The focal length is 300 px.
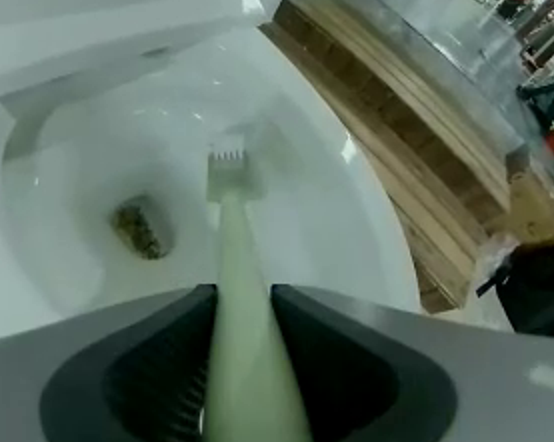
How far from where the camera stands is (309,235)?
34.3 centimetres

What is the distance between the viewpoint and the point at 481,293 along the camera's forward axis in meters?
0.982

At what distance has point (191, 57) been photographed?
302 millimetres

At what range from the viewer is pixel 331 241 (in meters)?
0.318

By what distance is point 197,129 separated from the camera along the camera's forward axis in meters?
0.378

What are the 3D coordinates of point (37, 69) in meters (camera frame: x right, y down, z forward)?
(-0.181, -0.106, 0.165)

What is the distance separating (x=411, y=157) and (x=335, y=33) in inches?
17.91

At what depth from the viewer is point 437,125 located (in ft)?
2.807

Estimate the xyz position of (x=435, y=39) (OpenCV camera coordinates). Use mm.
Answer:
(649, -677, 990)

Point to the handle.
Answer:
(253,403)

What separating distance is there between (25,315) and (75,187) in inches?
8.42

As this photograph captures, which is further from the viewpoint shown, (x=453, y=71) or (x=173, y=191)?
(x=453, y=71)

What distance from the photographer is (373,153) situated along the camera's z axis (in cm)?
81.9

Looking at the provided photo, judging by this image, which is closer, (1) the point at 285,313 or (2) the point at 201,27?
(1) the point at 285,313

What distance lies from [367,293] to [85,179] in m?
0.332

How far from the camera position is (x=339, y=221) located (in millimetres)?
307

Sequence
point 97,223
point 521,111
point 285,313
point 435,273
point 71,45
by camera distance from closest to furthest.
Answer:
1. point 285,313
2. point 71,45
3. point 97,223
4. point 435,273
5. point 521,111

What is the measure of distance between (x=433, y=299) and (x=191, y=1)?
2.800 ft
